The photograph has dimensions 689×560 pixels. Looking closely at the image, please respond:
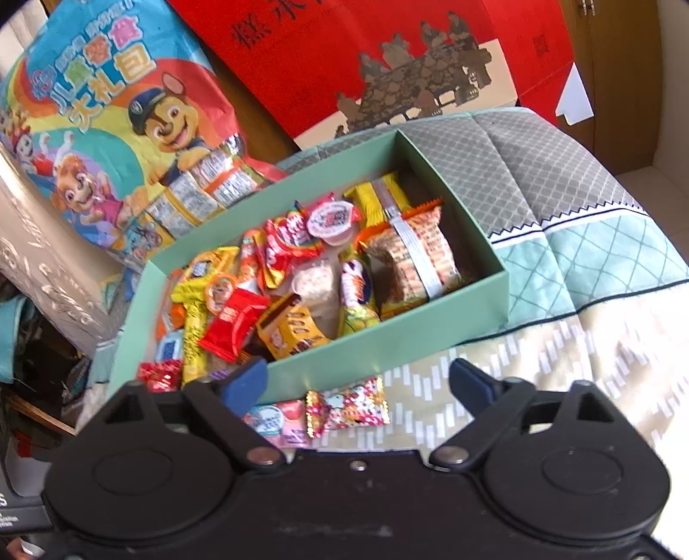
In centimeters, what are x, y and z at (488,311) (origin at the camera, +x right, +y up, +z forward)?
(8.5, -1.7, 19.4)

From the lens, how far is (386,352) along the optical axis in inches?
8.10

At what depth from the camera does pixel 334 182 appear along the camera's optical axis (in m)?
0.364

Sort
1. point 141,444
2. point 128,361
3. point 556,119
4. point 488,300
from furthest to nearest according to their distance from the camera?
1. point 556,119
2. point 128,361
3. point 488,300
4. point 141,444

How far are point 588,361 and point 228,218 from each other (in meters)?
0.399

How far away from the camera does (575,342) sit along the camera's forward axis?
0.177 meters

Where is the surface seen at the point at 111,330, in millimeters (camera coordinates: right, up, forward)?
(-453, -85, 465)

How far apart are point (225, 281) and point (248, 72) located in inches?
11.31

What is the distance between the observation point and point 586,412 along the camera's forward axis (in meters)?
0.066

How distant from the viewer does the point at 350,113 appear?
1.393 feet

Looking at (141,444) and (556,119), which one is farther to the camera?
(556,119)

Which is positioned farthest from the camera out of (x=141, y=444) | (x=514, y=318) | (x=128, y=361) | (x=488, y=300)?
(x=128, y=361)

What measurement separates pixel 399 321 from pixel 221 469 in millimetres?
144

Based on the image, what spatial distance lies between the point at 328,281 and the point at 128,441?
0.223 meters

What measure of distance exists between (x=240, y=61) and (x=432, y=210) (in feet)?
1.110

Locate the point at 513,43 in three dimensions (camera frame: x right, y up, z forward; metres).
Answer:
(0.241, 0.367, 0.339)

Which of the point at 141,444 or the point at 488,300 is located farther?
the point at 488,300

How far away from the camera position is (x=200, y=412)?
6.9cm

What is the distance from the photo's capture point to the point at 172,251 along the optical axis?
15.35 inches

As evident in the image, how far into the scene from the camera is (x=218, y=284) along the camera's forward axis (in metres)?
0.320

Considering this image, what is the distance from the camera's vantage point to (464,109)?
0.424 meters

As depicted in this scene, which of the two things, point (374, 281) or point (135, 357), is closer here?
point (374, 281)

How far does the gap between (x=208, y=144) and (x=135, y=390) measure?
42.2cm
